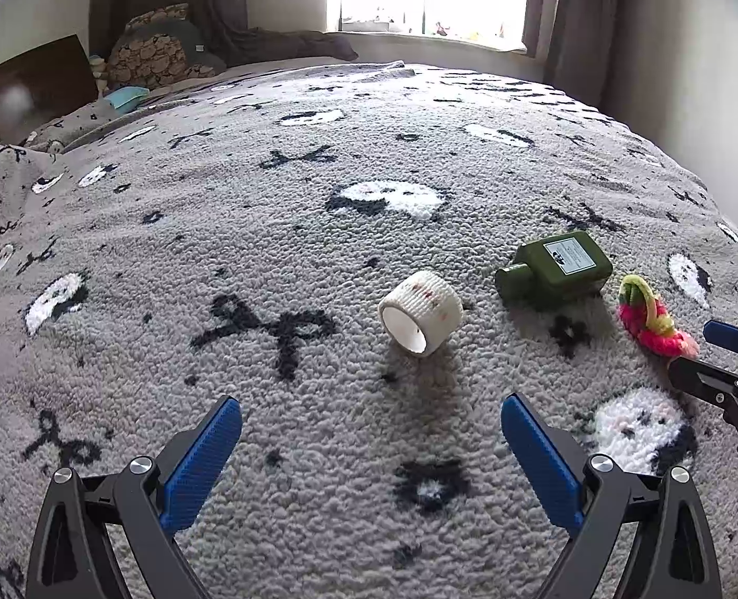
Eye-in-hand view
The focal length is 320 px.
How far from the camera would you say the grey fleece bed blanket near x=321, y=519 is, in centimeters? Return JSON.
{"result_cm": 10.1}
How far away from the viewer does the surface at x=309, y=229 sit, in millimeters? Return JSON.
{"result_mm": 224}
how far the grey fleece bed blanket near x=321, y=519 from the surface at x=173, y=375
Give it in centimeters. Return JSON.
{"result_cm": 10.5}
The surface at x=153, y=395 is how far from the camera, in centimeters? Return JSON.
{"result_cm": 13.5}
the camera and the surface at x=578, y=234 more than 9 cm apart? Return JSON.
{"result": true}
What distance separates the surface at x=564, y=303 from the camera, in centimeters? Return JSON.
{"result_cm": 17.6}
